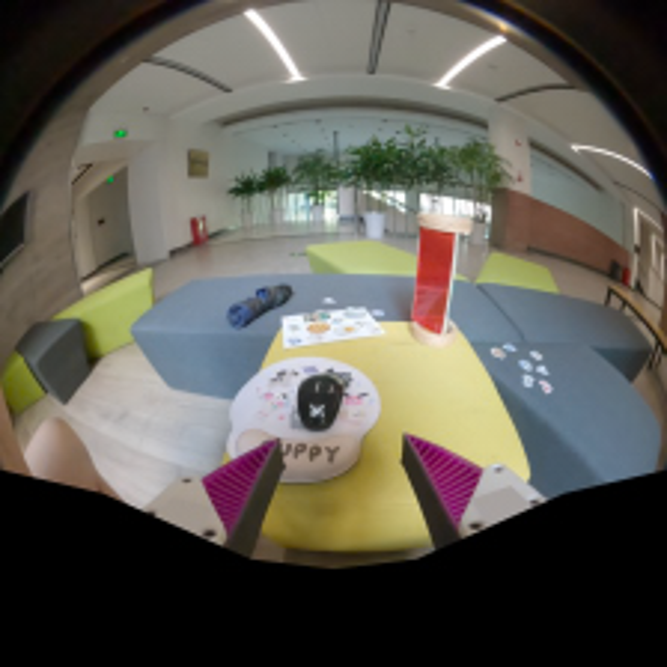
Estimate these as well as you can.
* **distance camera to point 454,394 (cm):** 37.8
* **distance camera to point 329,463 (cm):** 26.5
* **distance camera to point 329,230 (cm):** 476.2
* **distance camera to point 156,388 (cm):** 99.2
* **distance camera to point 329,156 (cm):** 559.1
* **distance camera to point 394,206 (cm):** 451.6
